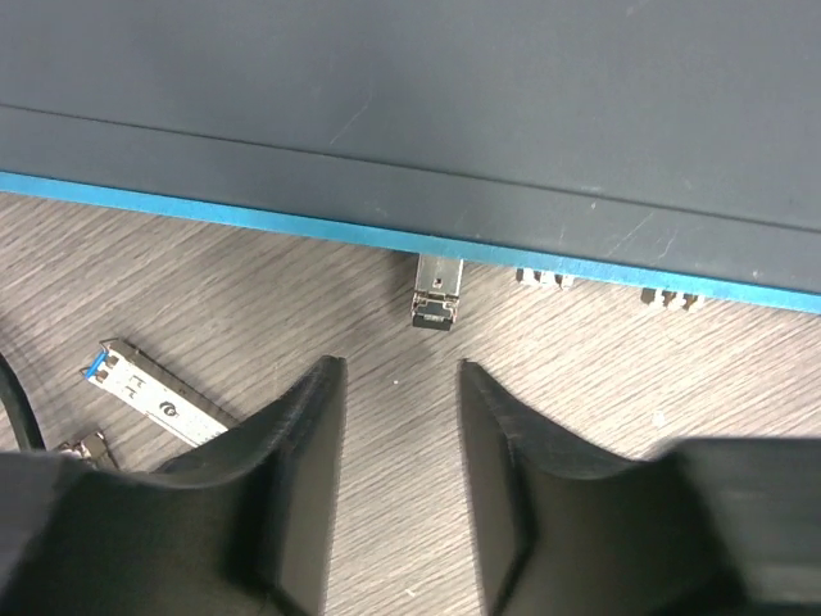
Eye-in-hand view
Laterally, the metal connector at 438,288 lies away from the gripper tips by 0.5 in right.
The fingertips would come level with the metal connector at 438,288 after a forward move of 1.3 in.
